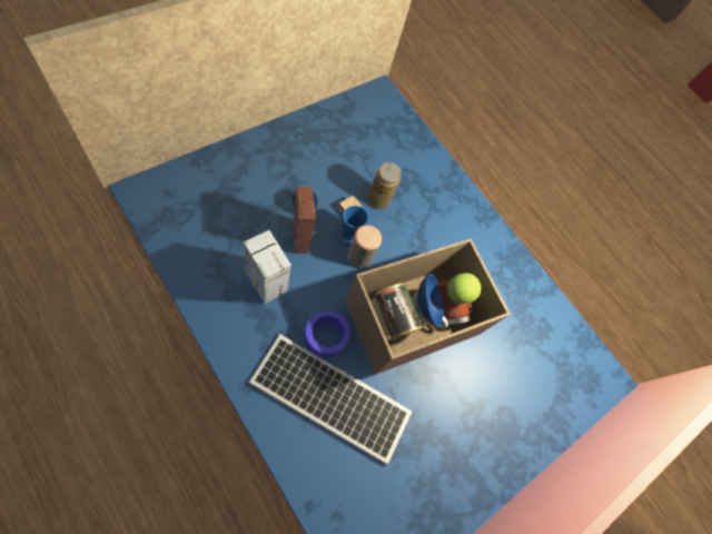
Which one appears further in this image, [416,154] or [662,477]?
[662,477]

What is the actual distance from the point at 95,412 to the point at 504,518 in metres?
1.495

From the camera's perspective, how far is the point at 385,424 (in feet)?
3.620

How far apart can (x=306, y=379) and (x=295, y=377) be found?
1.02 inches

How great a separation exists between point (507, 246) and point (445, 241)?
0.185m

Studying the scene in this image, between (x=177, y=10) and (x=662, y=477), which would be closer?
(x=177, y=10)

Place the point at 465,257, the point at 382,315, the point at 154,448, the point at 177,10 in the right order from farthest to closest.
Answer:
1. the point at 154,448
2. the point at 465,257
3. the point at 382,315
4. the point at 177,10

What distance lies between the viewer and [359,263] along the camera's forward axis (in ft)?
4.043

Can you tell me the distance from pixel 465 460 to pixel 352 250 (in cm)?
56.0

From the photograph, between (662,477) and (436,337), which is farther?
(662,477)

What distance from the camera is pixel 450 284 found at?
1.127 meters

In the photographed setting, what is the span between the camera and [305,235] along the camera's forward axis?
1.160 m

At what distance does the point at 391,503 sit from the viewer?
1.056 metres

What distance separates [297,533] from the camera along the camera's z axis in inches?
69.20

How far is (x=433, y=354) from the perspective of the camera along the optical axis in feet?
3.964

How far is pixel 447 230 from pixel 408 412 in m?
0.514

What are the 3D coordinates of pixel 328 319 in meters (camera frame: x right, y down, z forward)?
(-0.066, 0.128, 1.176)

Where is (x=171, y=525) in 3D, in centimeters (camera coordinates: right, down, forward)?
(-64.4, 90.5, 170.0)

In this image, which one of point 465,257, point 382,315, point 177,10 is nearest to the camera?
point 177,10

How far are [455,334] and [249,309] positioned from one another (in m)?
0.488

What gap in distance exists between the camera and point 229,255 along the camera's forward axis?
121.8 centimetres

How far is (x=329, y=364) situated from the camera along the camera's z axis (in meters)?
1.139

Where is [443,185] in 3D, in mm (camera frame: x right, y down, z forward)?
(255, -239, 1421)
